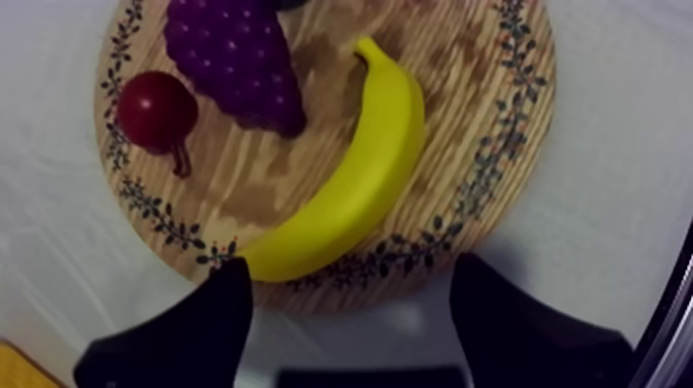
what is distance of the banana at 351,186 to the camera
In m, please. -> 0.204 metres.
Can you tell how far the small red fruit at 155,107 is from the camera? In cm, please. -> 22.1 centimetres.
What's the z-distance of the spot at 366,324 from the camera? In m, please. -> 0.240 metres.
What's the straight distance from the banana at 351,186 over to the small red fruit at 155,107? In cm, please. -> 13.0 centimetres.
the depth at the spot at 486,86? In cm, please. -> 22.8 centimetres.
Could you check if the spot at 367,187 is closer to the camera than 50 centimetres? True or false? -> True.
